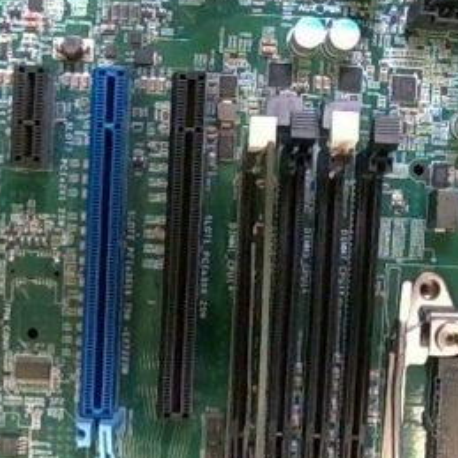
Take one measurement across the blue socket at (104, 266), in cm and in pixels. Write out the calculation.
Actual size ≈ 8.9 cm
Edges: (98, 420), (112, 66)
Size in the image = sqrt((112 - 98)^2 + (420 - 66)^2) = 354 px
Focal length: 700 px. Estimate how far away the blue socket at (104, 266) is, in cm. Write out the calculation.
Depth = focal length * actual size / size in the image = 700 * 8.9 / 354 = 17.6 cm
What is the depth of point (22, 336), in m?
0.187
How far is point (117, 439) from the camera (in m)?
0.187
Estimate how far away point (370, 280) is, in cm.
18.4
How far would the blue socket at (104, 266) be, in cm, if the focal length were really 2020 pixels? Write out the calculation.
Depth = focal length * actual size / size in the image = 2020 * 8.9 / 354 = 50.8 cm
